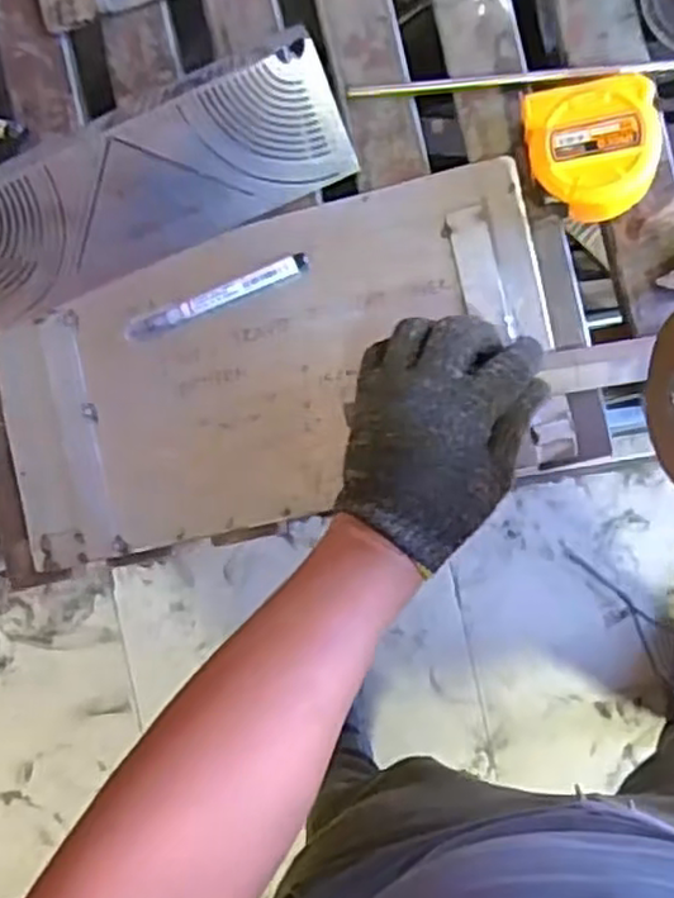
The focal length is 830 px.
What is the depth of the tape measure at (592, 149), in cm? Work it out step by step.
Edge pixels: (595, 78), (594, 225)
Real span ≈ 9.2 cm
Apparent span = √((595 − 594)² + (225 − 78)²) = 147 px
Distance from the camera = focal length × real span ÷ apparent span = 830 × 9.2 ÷ 147 = 51.9 cm
